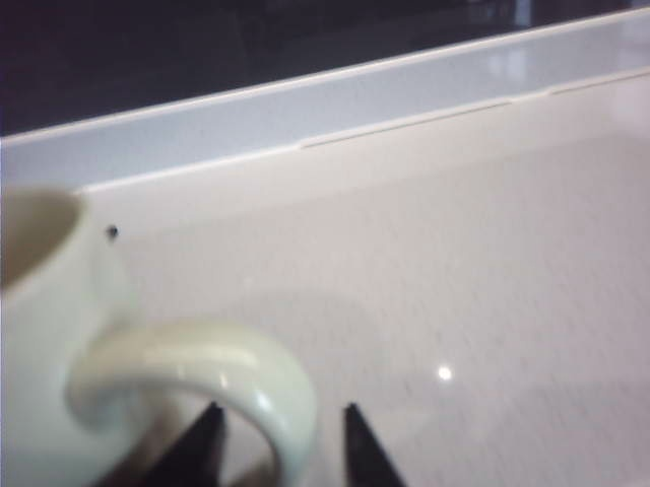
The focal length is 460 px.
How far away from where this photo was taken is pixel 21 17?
0.357 m

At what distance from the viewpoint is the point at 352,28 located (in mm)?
396

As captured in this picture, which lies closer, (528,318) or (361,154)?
(528,318)

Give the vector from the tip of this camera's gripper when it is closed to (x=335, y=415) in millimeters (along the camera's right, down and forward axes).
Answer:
(10, 19, 55)

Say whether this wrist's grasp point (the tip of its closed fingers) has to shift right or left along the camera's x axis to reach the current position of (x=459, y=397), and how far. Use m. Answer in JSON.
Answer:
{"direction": "right", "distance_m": 0.050}

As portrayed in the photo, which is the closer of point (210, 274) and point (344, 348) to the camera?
point (344, 348)

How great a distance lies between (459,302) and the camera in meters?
0.189

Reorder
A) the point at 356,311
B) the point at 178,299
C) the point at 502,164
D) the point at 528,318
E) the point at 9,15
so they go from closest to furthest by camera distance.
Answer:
the point at 528,318, the point at 356,311, the point at 178,299, the point at 502,164, the point at 9,15

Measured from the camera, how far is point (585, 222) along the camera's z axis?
22.4cm

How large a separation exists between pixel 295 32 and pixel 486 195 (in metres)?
0.228

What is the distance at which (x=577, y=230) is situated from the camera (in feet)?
0.718

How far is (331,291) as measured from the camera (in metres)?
0.211

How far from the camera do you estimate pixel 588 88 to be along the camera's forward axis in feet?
1.325

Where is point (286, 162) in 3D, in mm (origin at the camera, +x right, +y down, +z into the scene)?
(-36, -65, 378)

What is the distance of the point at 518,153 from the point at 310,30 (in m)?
0.203

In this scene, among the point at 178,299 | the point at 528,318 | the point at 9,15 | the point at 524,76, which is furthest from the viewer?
the point at 524,76

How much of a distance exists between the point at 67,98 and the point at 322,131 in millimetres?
216

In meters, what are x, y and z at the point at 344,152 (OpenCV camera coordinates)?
(0.011, -0.073, 0.377)

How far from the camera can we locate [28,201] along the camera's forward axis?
0.111 meters

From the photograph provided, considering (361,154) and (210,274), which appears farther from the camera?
(361,154)

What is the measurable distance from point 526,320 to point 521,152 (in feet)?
0.565

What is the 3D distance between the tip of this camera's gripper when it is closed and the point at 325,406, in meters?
0.062

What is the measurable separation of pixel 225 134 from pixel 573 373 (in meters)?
0.331

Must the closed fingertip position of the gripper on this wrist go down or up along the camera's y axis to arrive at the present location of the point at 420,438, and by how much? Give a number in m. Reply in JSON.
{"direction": "down", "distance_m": 0.022}

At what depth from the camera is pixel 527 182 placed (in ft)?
0.891

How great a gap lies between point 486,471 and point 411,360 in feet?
0.153

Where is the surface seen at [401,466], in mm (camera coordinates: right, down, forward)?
(20, 64, 132)
